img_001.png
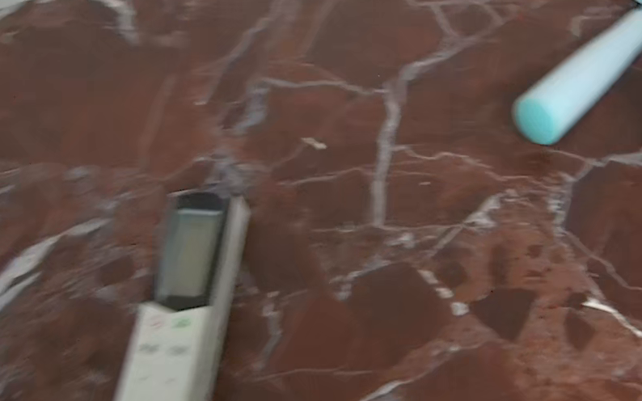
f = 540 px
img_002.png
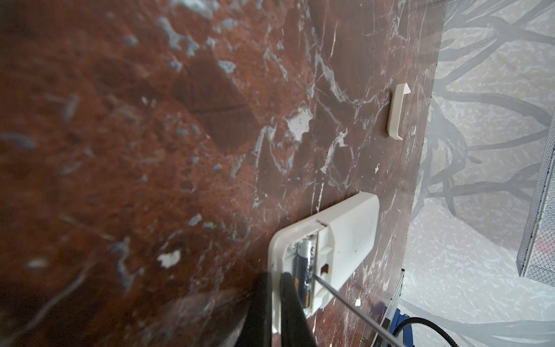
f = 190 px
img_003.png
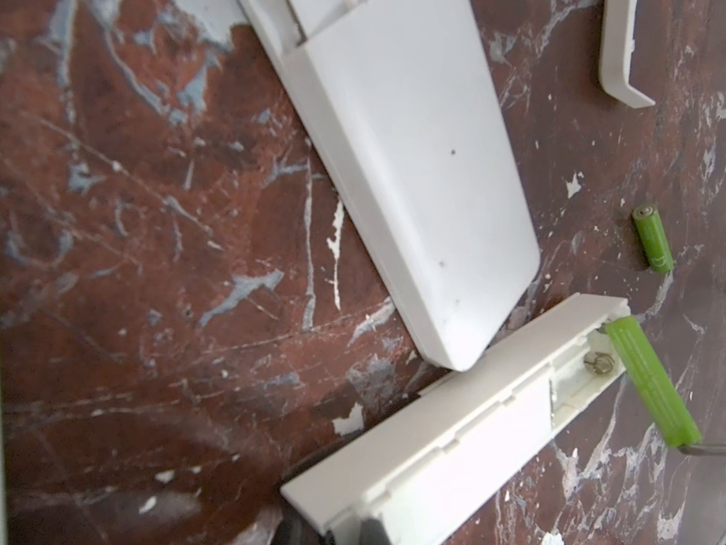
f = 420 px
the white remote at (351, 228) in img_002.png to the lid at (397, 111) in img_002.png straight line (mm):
151
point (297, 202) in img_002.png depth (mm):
110
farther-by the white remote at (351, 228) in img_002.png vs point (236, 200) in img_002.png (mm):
58
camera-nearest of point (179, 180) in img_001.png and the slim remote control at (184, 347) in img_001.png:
slim remote control at (184, 347) in img_001.png
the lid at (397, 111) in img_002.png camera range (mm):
215
